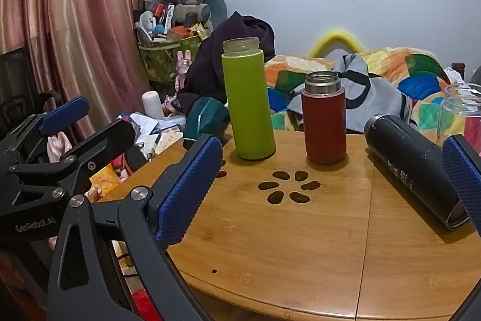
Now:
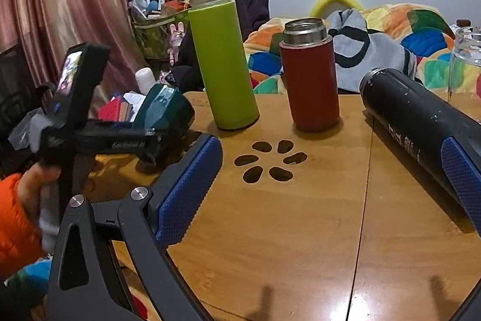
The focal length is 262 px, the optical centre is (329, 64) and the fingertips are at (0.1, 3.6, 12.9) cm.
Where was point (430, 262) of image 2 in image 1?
[419, 262]
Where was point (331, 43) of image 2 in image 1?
[344, 93]
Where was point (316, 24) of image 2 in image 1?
[333, 78]
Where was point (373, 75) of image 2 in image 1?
[376, 120]
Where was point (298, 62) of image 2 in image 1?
[315, 108]
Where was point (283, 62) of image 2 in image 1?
[302, 107]
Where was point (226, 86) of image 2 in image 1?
[250, 123]
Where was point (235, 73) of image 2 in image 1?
[259, 112]
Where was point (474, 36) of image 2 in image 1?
[460, 90]
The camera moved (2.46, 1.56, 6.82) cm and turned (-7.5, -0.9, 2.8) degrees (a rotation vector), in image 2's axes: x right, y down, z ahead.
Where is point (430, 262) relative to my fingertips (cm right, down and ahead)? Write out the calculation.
In image 1: (419, 262)
Lens distortion: too large to triangulate
Estimated depth ≈ 13.8 cm
Right of the camera ≈ 7.2 cm
Down from the camera ≈ 14.2 cm
Offset = (right, down, depth) - fingertips = (7.2, 14.2, 13.8) - (0.1, 3.6, 12.9) = (7.1, 10.6, 0.9) cm
Is that point where the fingertips would close? no
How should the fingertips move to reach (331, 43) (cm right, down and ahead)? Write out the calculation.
In image 1: (344, 93)
Lens distortion: small
Without the rotation = (344, 93) rotated by (7.5, 0.9, -2.8) degrees = (349, 58)
Parallax in x = 349 - 331 = 18 px
Pixels from centre = 349 - 329 = 20 px
Depth = (focal length · move right - pixels from centre · move ahead) / parallax = (262 · 2.46 - 20 · 6.82) / 18 = (644.52 - 136.4) / 18 = 508.12 / 18 = 28.2 cm
Right of the camera = (x - centre x) · depth / focal length = (331 - 329) · 28.2 / 262 = 0.2 cm
Down from the camera = (y - centre y) · depth / focal length = (43 - 64) · 28.2 / 262 = -2.3 cm
Offset = (right, down, depth) - fingertips = (0.2, -2.3, 28.2) - (0.1, 3.6, 12.9) = (0.1, -5.9, 15.3) cm
Is that point where the fingertips would close? no
